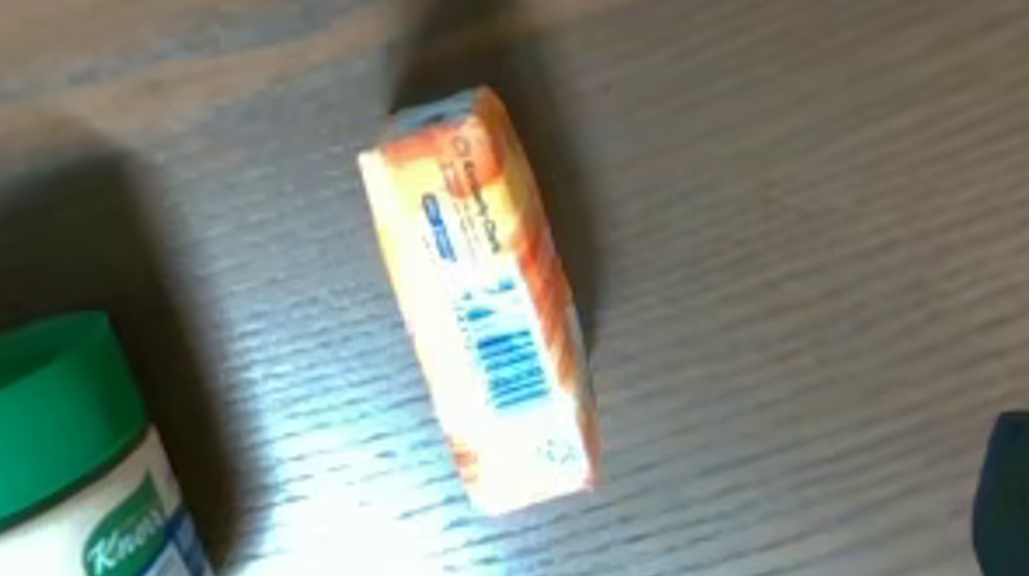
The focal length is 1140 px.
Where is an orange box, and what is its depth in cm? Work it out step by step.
Position in the image: (469, 249)
Edges: (409, 327), (562, 278)
Size in pixels = √((562 - 409)² + (327 - 278)²) = 161 px
Actual size ≈ 3.1 cm
Depth = focal length × actual size / size in pixels = 1140 × 3.1 / 161 = 22.0 cm
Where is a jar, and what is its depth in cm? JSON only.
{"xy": [26, 567], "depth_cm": 20.8}
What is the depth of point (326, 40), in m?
0.256
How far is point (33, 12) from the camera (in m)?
0.260
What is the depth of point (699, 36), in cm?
25.1
